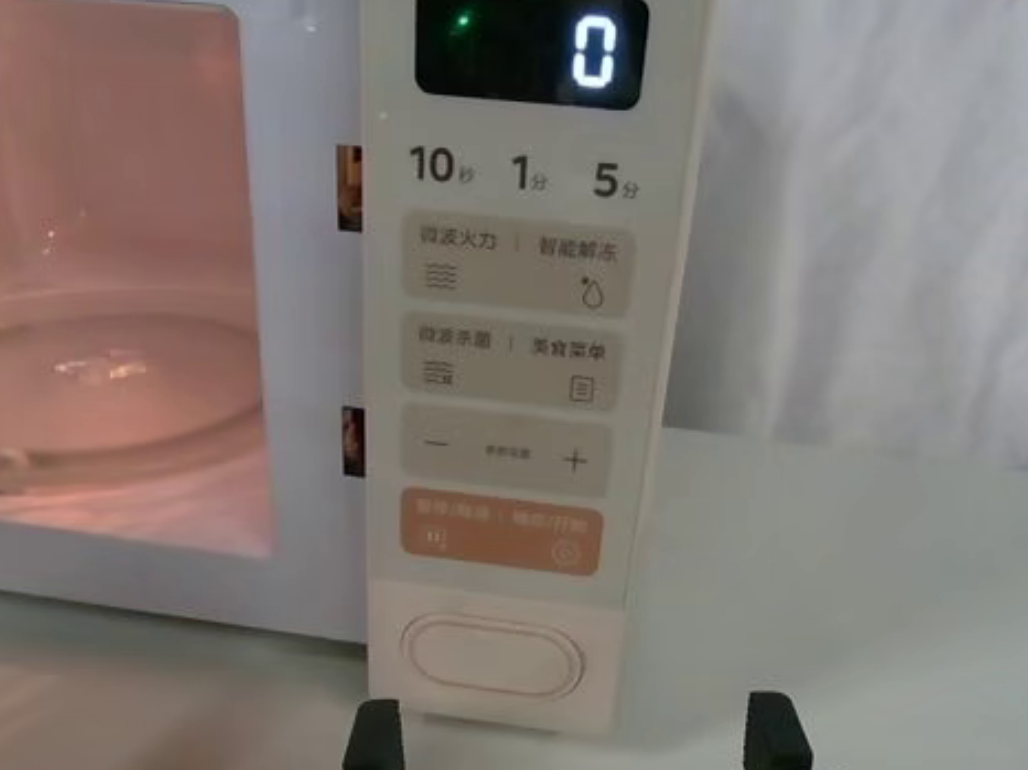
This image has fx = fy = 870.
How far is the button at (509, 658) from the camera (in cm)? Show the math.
Physical size ≈ 5.7 cm
Opposite edges: (401, 642), (580, 669)
Size in the image = √((580 - 401)² + (669 - 642)²) = 181 px
Depth = focal length · physical size / size in the image = 870 · 5.7 / 181 = 27.4 cm
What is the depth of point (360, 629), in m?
0.305
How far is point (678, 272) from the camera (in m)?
0.214
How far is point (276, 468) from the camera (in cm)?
25.3
